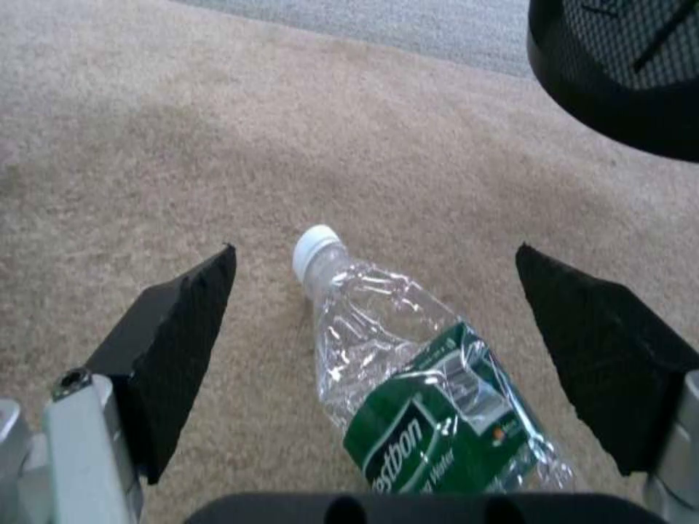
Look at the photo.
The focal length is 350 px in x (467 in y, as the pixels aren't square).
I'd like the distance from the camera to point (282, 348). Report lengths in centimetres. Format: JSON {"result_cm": 21.6}
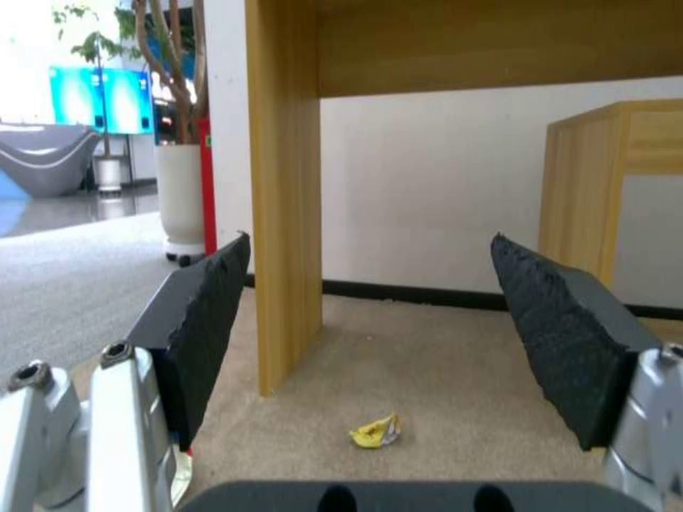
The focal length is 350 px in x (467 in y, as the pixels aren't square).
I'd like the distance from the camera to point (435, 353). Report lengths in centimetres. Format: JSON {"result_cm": 106.7}
